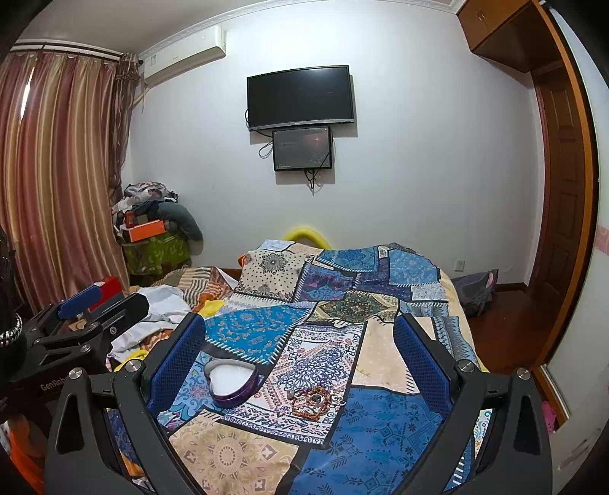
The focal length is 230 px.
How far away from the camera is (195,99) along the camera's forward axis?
153.8cm

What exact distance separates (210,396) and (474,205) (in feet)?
6.243

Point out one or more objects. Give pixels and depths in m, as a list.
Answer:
- patchwork bedspread (380, 438): 0.202 m
- heart-shaped tin (232, 385): 0.352 m

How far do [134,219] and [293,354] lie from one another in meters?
1.663

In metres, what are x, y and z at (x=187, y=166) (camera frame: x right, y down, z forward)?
(-0.920, -0.715, 1.743)

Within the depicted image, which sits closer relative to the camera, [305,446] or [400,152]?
[305,446]

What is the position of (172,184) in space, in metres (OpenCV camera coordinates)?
(-1.098, -0.593, 1.820)

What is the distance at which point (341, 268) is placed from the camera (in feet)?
3.041

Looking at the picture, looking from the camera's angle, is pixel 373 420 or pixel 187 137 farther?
pixel 187 137

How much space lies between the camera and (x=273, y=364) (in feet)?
1.415

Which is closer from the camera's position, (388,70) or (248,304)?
(248,304)

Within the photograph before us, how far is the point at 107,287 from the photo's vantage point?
1.000 meters

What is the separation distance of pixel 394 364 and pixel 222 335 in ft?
1.216

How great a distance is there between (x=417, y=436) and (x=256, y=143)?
1773mm

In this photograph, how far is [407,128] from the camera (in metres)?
1.324

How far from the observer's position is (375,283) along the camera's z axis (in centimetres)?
81.0

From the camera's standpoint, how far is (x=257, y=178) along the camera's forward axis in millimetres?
1662

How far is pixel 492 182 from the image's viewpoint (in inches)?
49.96
